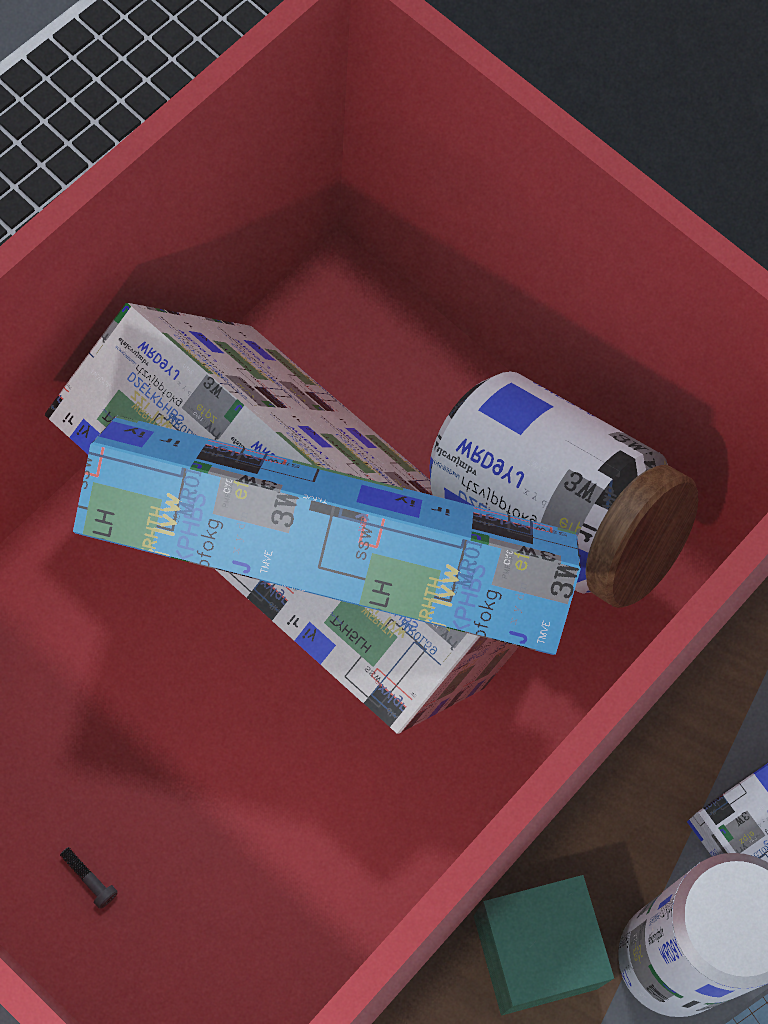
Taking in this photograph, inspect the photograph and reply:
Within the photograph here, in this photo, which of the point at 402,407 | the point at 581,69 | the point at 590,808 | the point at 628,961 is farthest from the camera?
the point at 581,69

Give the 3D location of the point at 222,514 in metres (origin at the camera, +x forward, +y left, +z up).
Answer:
(0.695, 0.062, -0.001)

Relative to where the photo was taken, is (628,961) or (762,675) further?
(762,675)

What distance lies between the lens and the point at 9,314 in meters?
0.727

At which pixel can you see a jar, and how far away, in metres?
(567, 482), 0.780 metres

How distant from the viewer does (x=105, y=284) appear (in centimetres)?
77.9

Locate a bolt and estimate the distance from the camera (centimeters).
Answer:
[89,879], 82.5 centimeters

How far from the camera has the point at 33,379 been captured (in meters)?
0.788

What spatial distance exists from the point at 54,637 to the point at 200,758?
0.094 meters

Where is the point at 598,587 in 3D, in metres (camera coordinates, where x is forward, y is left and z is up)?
(0.784, -0.093, -0.033)

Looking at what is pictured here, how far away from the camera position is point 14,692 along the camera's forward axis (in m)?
0.863

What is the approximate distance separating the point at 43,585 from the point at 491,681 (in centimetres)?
22.4

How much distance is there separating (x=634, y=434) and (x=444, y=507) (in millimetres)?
196

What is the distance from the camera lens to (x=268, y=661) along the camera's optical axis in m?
0.875

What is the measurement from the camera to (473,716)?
87.0 cm

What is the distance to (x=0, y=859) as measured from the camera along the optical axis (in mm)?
835

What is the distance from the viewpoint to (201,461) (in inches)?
27.60

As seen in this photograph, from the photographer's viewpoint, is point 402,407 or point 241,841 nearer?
point 241,841

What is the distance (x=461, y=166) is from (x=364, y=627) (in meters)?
0.221
